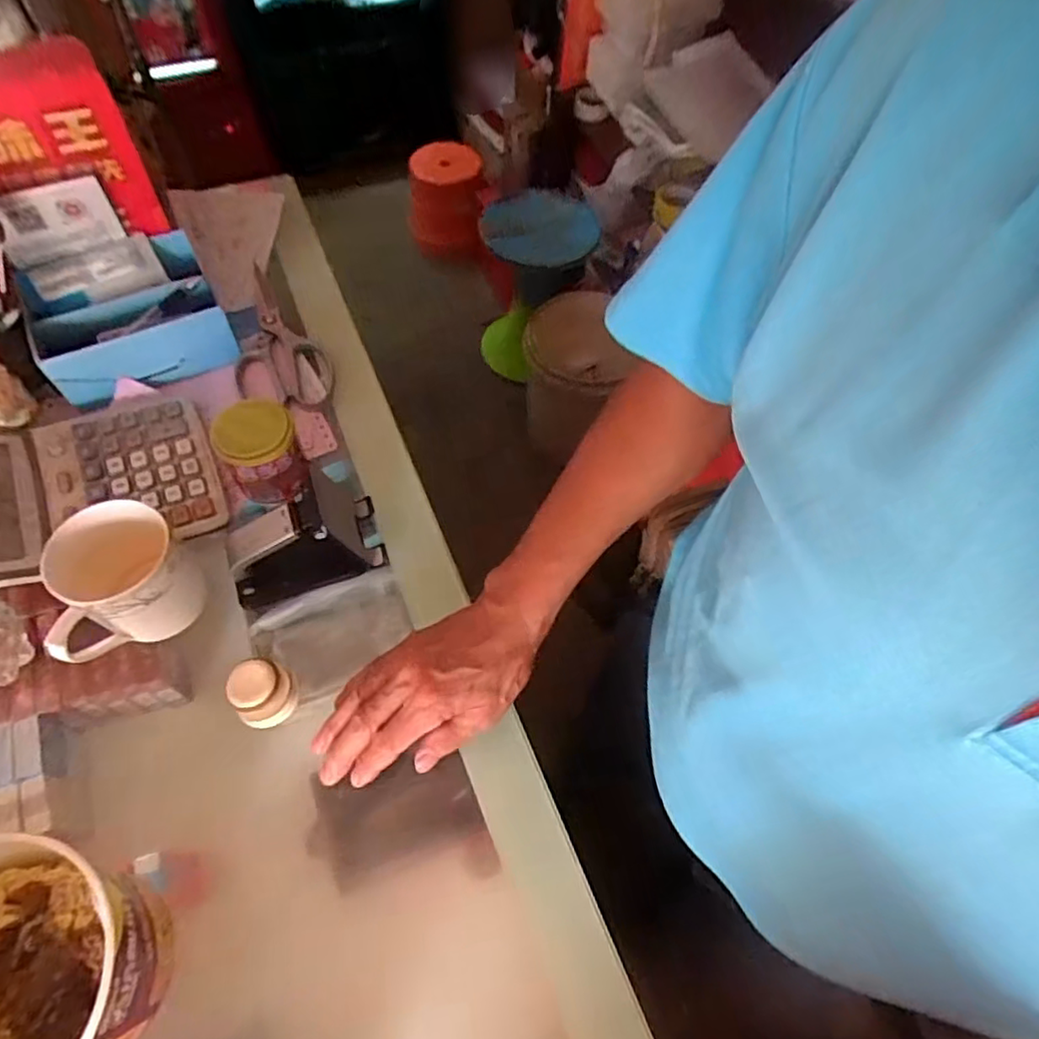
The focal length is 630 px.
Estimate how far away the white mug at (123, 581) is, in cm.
46.1
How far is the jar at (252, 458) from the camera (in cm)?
52.2
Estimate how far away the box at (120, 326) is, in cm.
59.8
